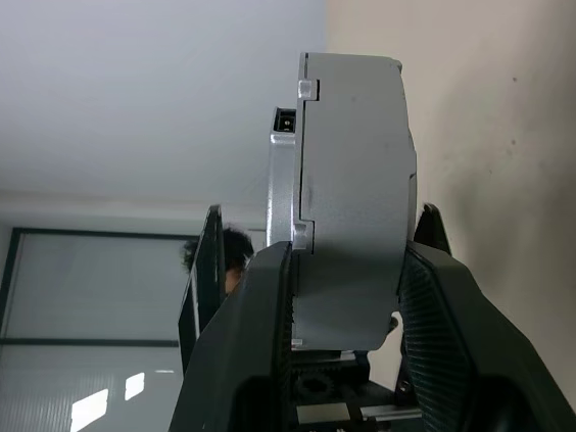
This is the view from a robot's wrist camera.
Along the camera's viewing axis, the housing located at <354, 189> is 92 mm out.
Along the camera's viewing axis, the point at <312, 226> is 91 mm out.
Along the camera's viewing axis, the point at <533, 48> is 177 mm out.
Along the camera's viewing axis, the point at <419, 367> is 80 mm out.
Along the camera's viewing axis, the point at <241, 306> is 70 mm out.
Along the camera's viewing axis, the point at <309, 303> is 101 mm out.
